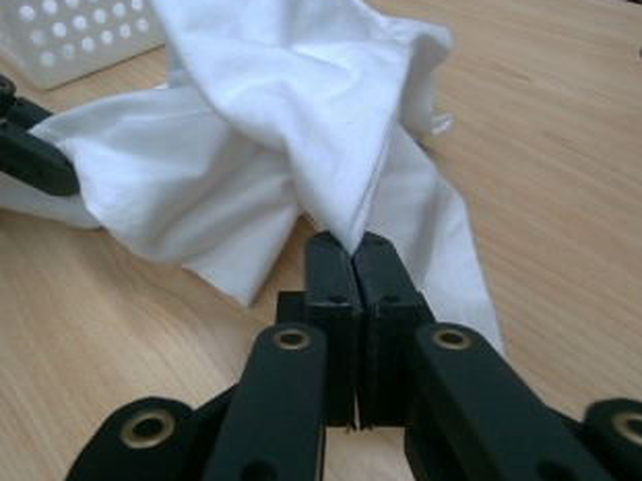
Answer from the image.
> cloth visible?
Yes.
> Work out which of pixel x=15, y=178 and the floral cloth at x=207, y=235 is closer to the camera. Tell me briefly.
I can't answer that: there isn't a floral cloth in the photo.
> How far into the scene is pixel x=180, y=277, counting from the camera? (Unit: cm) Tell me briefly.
Its depth is about 20.8 cm.
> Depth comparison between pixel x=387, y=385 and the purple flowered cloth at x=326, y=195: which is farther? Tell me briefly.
I can't see the purple flowered cloth here.
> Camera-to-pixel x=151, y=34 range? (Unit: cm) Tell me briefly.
Estimated at 34.6 cm.
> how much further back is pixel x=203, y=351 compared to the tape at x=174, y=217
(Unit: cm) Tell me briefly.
The camera can't see the tape from here.
